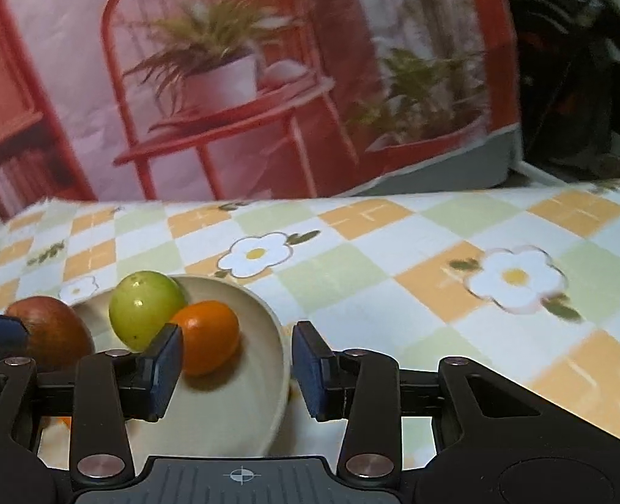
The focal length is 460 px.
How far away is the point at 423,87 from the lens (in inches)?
37.50

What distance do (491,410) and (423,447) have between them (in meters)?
0.097

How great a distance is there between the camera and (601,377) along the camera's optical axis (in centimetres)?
16.4

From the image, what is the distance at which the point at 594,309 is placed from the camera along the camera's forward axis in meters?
0.197

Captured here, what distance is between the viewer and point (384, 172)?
101.8cm

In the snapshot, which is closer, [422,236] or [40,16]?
[422,236]

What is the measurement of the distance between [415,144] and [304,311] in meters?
0.837

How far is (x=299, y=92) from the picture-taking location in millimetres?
870

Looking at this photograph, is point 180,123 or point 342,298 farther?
point 180,123

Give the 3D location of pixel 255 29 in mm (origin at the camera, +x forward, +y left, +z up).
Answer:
(785, 92, 419)

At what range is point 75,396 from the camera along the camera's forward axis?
0.238ft

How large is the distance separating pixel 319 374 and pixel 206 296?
0.543 ft

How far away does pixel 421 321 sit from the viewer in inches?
9.01

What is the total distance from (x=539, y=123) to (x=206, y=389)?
46.91 inches

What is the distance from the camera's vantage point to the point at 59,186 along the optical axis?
30.67 inches

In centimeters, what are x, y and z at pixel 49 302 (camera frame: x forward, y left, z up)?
(22.2, 14.2, -3.0)

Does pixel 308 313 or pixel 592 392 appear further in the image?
pixel 308 313
